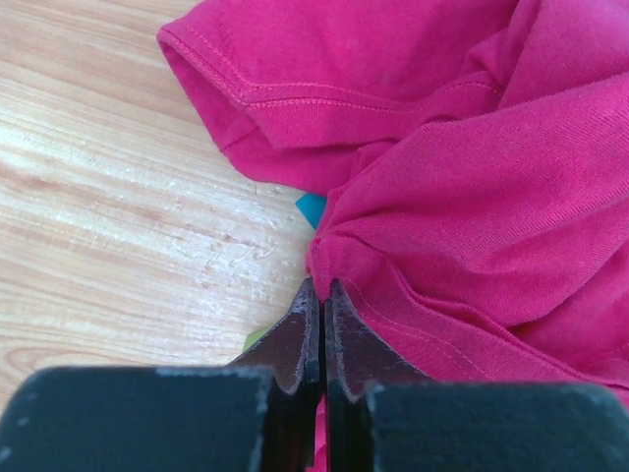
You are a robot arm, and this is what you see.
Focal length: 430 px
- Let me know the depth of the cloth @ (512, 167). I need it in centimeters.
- Around 12.2 centimeters.
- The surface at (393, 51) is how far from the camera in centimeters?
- Around 18.7 centimeters.
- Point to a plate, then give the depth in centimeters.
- Not found.
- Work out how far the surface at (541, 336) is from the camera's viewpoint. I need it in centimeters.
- Around 16.3 centimeters.
